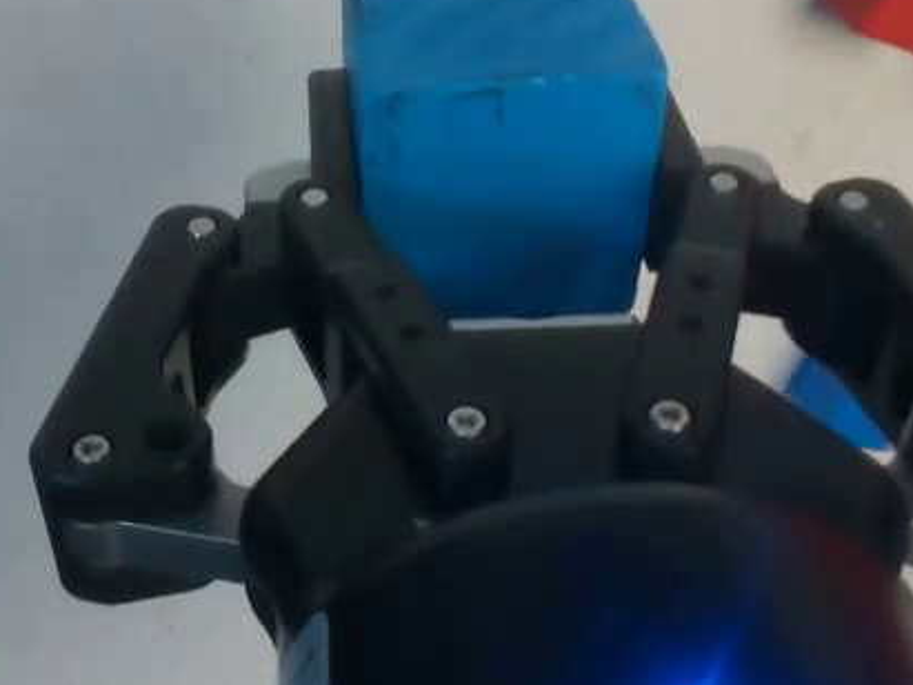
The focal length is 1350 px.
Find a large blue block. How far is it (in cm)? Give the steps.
Position in the image: (556, 152)
Endpoints: (358, 145), (664, 122)
Apparent size = sqrt((664 - 358)^2 + (145 - 122)^2) = 307 px
Physical size ≈ 4.2 cm
Distance from the camera = focal length * physical size / apparent size = 1350 * 4.2 / 307 = 18.5 cm
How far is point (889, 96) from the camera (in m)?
0.43
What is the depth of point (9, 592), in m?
0.56
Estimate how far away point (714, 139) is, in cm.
43.8
